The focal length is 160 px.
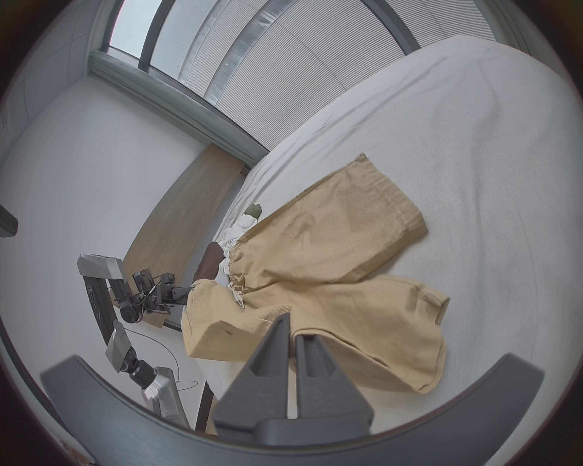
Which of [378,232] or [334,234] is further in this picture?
[334,234]

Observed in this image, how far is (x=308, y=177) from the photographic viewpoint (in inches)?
17.60

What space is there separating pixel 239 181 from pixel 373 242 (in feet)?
4.644

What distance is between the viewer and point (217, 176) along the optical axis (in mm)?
1222

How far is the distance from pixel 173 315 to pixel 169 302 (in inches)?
28.79

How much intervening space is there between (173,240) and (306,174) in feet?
3.187

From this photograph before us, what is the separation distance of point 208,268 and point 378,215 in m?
0.649

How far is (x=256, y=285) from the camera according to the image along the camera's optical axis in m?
0.312

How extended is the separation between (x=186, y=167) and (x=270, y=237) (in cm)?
122.9

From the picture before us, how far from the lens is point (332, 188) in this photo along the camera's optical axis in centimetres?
32.8

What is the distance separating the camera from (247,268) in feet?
1.257

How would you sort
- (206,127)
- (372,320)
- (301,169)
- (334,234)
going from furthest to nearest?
(206,127) → (301,169) → (334,234) → (372,320)

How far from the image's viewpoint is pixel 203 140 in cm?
120.7

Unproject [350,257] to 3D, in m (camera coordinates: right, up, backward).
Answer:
(0.078, -0.030, -0.198)

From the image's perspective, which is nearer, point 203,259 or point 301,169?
point 301,169

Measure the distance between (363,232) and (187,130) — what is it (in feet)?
5.510

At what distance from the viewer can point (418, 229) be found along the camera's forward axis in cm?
14.5

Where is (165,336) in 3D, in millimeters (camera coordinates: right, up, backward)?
(-766, -628, -699)

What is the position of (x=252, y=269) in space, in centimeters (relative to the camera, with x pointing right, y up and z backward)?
(-9.1, -8.5, -36.6)

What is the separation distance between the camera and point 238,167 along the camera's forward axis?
137.9cm

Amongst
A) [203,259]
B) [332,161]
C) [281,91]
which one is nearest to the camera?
[332,161]

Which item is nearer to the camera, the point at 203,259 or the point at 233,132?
the point at 203,259

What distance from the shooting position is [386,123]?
0.290 metres
